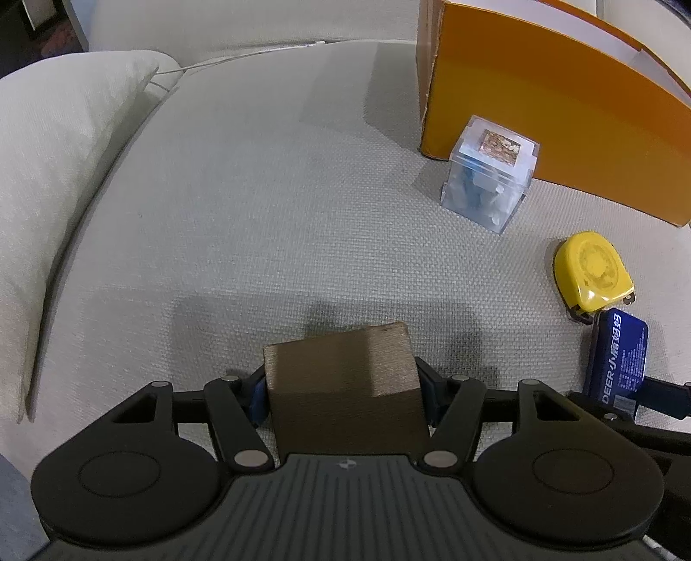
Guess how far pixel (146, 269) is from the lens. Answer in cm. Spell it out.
twenty centimetres
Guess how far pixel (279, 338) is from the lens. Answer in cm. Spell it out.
seventeen centimetres
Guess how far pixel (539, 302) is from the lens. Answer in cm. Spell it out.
seventeen centimetres
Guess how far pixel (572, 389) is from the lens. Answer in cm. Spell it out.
fourteen centimetres
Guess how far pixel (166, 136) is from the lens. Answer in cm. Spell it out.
twenty-seven centimetres
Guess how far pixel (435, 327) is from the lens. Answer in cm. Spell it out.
sixteen centimetres
